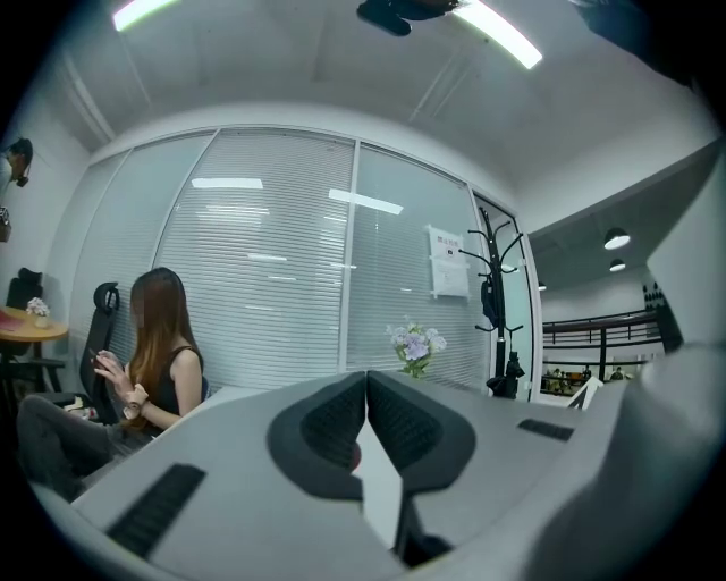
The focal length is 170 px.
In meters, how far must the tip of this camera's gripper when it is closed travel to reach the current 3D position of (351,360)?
0.71

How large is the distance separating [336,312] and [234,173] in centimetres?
99.4

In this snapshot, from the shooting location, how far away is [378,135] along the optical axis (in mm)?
1064

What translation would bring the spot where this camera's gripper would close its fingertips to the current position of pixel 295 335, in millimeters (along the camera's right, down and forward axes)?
(-306, 148, 602)

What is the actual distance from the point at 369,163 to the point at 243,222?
86.0cm

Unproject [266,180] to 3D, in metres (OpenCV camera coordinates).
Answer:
(-0.536, -0.603, 0.776)

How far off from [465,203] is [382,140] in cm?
84.4

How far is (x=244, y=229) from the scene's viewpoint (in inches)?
27.98

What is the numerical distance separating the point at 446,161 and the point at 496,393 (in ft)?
5.90

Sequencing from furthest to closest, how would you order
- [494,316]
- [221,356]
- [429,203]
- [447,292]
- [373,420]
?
[429,203]
[447,292]
[494,316]
[221,356]
[373,420]

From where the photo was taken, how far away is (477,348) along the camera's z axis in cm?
100.6

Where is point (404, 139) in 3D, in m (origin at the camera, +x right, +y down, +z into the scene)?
(0.350, -1.280, 1.147)

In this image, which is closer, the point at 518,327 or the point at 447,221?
the point at 518,327

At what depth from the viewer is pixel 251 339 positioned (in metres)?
0.65

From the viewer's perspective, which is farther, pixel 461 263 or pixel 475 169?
pixel 475 169

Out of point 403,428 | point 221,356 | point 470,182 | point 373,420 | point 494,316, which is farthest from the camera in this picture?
point 470,182

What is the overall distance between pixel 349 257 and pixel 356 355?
1.578 feet

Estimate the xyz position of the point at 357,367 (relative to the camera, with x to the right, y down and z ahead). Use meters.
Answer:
(-0.025, 0.367, 0.769)

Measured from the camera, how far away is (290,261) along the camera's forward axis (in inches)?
29.77

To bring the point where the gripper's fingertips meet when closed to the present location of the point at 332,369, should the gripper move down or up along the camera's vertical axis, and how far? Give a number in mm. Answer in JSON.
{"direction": "down", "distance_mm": 310}

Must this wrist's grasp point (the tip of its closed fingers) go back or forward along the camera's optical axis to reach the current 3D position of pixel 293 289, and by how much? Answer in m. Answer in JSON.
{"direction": "forward", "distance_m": 0.630}

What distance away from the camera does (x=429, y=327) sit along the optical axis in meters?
0.91

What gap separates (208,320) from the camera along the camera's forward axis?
1.983 ft

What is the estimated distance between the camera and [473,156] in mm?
1465

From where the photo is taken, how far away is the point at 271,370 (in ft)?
2.15

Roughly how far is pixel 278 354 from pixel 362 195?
0.95 meters
